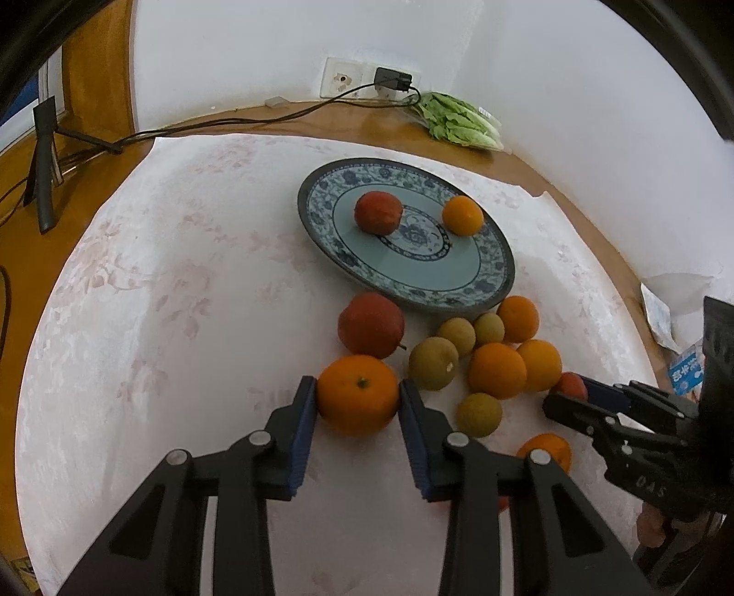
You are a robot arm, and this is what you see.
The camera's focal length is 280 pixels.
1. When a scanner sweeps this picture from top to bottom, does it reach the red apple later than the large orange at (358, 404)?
no
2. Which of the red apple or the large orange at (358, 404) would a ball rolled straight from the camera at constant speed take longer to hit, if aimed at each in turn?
the red apple
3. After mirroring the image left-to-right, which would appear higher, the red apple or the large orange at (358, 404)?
the red apple
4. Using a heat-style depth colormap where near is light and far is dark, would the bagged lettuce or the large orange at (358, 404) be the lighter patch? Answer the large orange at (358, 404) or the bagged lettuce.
the large orange
